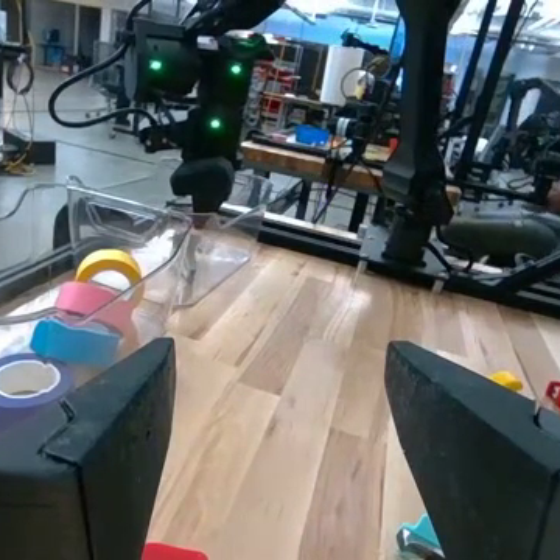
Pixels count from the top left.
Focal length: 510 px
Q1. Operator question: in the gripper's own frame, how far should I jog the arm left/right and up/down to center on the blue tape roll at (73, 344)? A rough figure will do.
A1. To line the gripper up with the blue tape roll at (73, 344) in its own frame, it should move 13cm left and 11cm down.

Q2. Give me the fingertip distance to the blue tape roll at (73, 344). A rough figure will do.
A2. The straight-line distance between the gripper tips and the blue tape roll at (73, 344) is 29cm.

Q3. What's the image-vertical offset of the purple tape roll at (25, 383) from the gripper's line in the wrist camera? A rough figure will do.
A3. The TCP, moving up or down in the tool frame to center on the purple tape roll at (25, 383), needs to go 12cm down.

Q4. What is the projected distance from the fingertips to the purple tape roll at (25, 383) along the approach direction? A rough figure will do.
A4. The approach-axis offset between the TCP and the purple tape roll at (25, 383) is 19cm.

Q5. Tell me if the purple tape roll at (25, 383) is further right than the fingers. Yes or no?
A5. No.

